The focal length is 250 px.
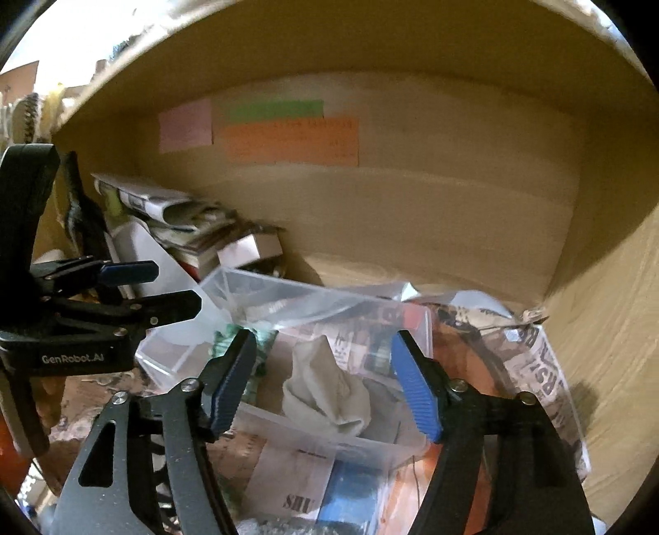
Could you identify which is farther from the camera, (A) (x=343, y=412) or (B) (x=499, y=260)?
(B) (x=499, y=260)

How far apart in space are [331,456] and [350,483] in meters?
0.031

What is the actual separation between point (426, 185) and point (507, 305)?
0.222 metres

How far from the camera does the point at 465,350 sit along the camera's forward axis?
28.8 centimetres

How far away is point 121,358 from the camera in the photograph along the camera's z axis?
3.17 inches

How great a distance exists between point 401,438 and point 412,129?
0.334m

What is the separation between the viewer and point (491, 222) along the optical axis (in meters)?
0.273

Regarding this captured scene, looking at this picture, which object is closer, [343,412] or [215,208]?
[343,412]

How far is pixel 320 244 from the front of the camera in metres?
0.376

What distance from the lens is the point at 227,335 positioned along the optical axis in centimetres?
26.9

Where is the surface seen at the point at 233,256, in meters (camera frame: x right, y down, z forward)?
(-0.126, -0.024, 0.342)

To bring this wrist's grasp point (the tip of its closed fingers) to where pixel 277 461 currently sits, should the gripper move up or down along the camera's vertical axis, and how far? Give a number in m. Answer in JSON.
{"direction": "down", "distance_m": 0.127}

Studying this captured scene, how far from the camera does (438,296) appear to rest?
0.345 metres

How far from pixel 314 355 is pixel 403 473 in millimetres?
138

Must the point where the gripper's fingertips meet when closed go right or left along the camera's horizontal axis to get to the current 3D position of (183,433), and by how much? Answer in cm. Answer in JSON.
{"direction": "left", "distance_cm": 4.0}

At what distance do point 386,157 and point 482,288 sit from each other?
228 mm

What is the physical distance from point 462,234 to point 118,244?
47.9 cm

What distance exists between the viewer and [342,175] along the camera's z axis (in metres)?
0.314

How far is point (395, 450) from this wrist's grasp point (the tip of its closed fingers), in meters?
0.093

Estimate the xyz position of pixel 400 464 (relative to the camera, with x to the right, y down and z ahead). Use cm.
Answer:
(6.8, 17.0, 17.2)

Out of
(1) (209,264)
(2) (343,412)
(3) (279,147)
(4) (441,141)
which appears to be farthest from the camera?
(1) (209,264)

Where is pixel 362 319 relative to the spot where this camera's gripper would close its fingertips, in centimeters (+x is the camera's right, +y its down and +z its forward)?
(4.3, 1.6, 15.4)

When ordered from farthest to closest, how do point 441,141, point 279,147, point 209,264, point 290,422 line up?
point 209,264
point 279,147
point 441,141
point 290,422

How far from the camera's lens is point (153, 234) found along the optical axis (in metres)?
0.305

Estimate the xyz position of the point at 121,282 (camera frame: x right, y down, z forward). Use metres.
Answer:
(-0.164, 0.008, 0.159)

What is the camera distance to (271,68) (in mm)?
238
